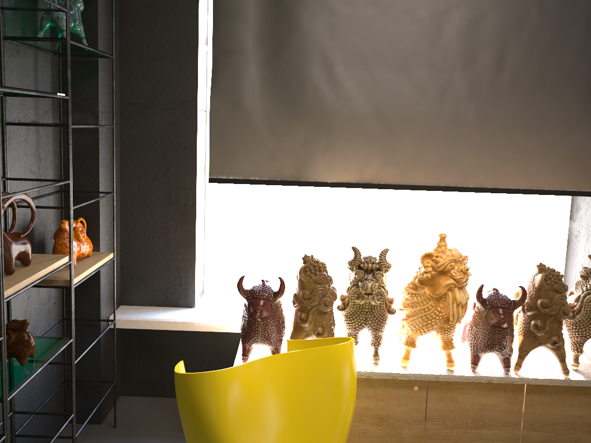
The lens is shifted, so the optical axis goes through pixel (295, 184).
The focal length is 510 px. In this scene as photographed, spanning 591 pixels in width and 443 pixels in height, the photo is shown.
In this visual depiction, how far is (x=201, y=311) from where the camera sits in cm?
293

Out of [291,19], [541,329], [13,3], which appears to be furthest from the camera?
[291,19]

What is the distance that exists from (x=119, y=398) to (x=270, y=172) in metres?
1.62

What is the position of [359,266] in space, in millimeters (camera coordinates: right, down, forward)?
(291, 370, 2312)

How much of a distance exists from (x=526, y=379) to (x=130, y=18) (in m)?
2.71

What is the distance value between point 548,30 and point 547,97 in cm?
36

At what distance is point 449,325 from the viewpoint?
228 centimetres

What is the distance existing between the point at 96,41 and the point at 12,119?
2.05ft

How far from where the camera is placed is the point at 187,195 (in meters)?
2.91

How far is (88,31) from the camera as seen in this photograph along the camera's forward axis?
8.28 ft

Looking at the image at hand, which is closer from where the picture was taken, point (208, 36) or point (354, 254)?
point (354, 254)

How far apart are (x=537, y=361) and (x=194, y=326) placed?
1770 mm

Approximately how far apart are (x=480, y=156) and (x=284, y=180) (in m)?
1.11

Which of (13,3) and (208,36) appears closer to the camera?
(13,3)

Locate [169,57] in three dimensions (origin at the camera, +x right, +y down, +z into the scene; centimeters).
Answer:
(-69, -70, 282)

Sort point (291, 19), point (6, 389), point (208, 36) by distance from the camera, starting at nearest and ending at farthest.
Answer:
point (6, 389) → point (291, 19) → point (208, 36)

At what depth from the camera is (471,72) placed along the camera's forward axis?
9.27 feet

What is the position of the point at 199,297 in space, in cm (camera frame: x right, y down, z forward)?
(-59, 69, 311)

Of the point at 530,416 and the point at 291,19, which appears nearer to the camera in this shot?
the point at 530,416

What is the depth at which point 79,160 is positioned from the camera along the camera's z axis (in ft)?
8.52

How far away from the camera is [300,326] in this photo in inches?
92.3

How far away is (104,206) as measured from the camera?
2682mm

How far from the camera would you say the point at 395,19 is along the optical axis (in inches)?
110
